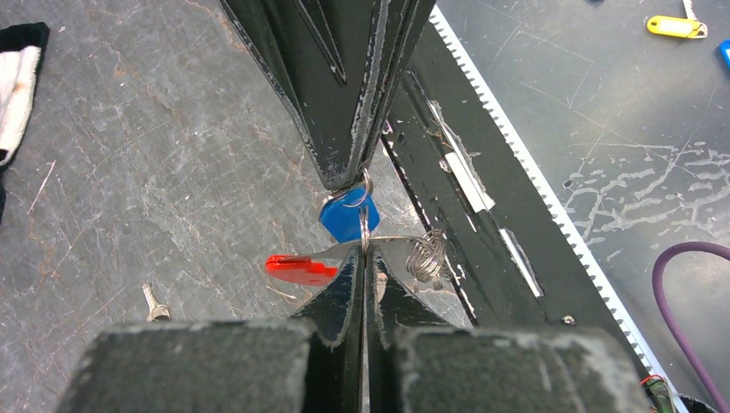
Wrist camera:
* **depth at pixel (312, 116):** 0.123 m.
* **depth at pixel (418, 198):** 0.386 m.
* **depth at pixel (102, 22):** 0.502 m.
* **depth at pixel (466, 118):** 0.401 m.
* **depth at pixel (677, 194):** 0.356 m.
